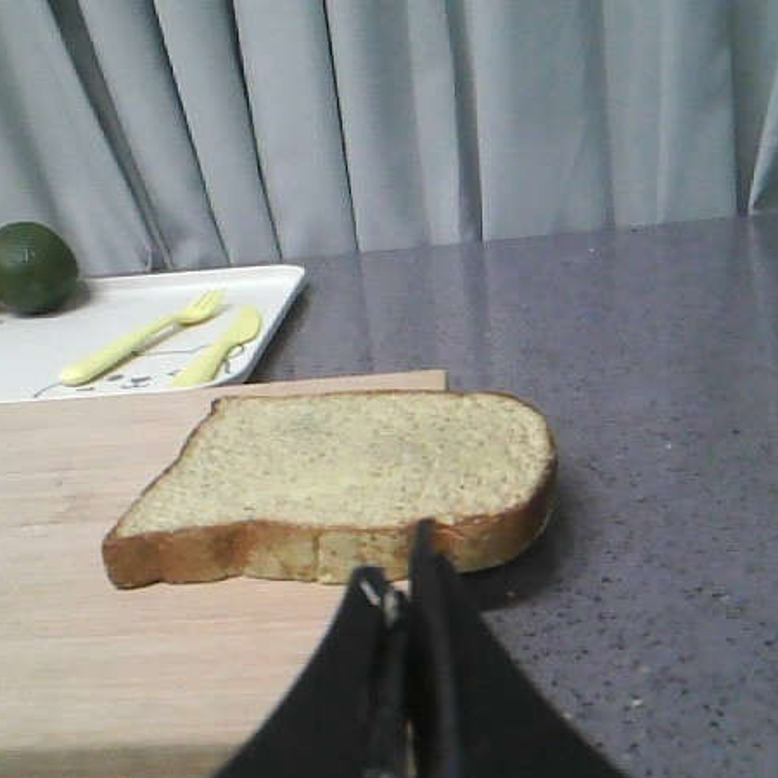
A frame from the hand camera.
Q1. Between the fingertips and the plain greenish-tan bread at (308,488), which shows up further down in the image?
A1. The fingertips

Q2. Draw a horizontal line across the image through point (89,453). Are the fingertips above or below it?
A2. Below

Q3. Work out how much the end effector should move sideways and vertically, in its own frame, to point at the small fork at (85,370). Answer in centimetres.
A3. Left 18.6 cm, down 9.3 cm

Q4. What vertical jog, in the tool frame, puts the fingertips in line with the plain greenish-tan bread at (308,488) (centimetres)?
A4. Down 5.9 cm

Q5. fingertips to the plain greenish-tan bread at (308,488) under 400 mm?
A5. Yes

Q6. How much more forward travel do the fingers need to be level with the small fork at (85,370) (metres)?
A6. 0.380 m

